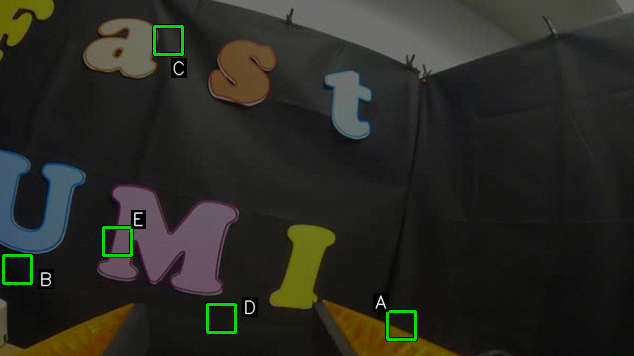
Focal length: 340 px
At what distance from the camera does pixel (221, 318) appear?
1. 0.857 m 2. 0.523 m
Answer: 1. 0.857 m
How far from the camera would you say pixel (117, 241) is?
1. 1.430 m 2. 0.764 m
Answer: 2. 0.764 m
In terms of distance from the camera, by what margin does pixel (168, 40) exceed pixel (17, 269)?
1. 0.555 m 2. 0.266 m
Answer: 2. 0.266 m
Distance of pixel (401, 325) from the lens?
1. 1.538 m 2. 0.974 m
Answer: 2. 0.974 m
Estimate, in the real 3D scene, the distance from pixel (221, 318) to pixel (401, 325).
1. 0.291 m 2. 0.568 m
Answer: 2. 0.568 m
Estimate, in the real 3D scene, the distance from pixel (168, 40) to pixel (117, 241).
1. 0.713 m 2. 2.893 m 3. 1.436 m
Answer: 1. 0.713 m
